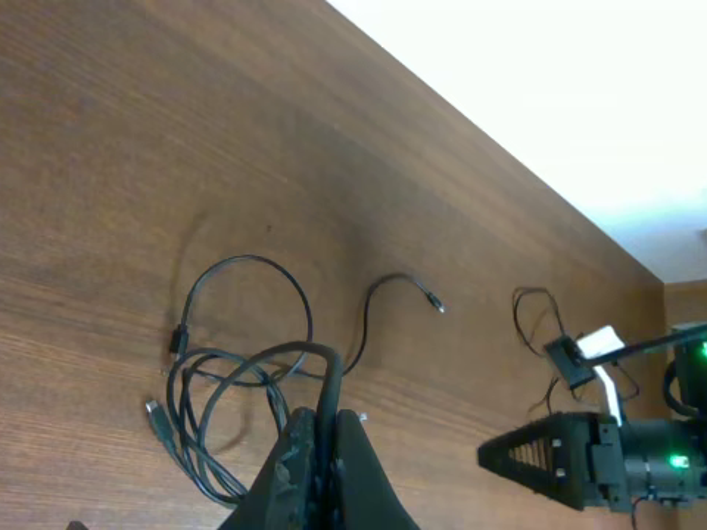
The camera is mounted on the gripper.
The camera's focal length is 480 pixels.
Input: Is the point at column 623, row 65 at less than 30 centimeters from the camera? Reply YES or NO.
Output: NO
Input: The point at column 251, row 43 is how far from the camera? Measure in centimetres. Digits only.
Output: 45.7
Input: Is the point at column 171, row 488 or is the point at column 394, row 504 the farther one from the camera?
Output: point at column 171, row 488
